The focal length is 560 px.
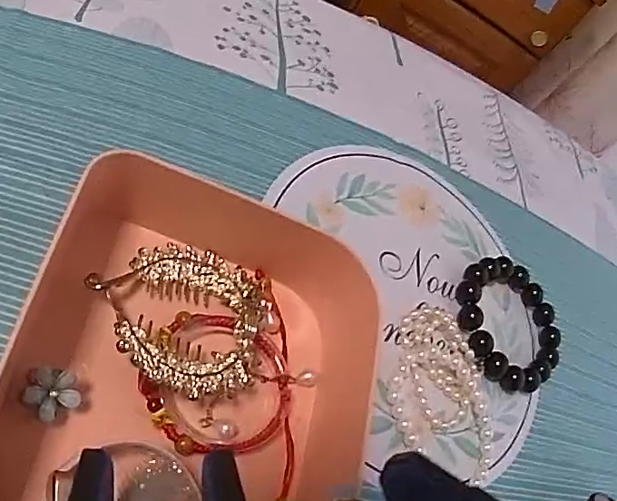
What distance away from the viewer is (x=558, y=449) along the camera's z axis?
316 mm

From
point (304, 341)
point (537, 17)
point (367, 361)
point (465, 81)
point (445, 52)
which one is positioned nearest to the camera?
point (367, 361)

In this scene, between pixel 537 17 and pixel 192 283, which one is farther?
pixel 537 17

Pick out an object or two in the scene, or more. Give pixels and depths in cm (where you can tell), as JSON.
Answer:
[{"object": "gold leaf clips", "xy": [190, 371], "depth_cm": 20.5}, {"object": "small flower", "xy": [53, 392], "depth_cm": 17.6}, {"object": "round pendant", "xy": [154, 493]}]

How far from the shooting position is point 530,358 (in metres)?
0.337

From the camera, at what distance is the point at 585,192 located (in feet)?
1.611

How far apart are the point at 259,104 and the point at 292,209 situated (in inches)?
2.81

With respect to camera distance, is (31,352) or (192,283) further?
(192,283)

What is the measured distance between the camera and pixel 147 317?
222 mm

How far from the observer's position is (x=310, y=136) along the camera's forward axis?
32.7 cm

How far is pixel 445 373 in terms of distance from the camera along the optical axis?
0.289m

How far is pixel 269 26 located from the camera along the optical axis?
36.4 cm

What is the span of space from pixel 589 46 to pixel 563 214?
0.570 metres

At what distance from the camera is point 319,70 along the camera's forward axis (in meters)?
0.364

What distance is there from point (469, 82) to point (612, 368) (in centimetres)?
26.2

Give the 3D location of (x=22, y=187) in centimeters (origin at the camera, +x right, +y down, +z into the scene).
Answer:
(-12.5, -3.1, 22.3)

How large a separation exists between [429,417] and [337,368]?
7.1 centimetres

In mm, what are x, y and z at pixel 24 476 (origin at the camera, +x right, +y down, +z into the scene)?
(-99, 81, 168)
